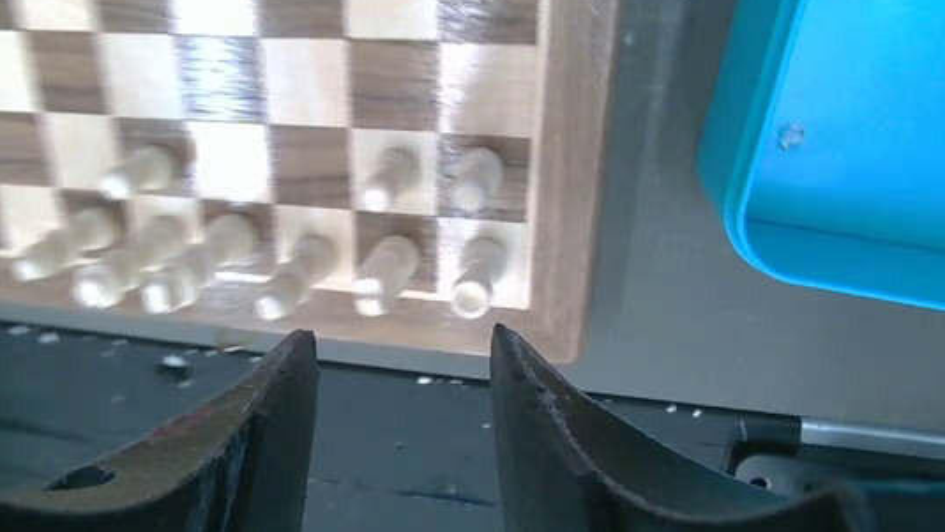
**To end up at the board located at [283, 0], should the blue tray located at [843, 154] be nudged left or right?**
Left.

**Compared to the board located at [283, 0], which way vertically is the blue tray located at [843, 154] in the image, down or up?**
Down.

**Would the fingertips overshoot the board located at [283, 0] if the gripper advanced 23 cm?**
Yes.

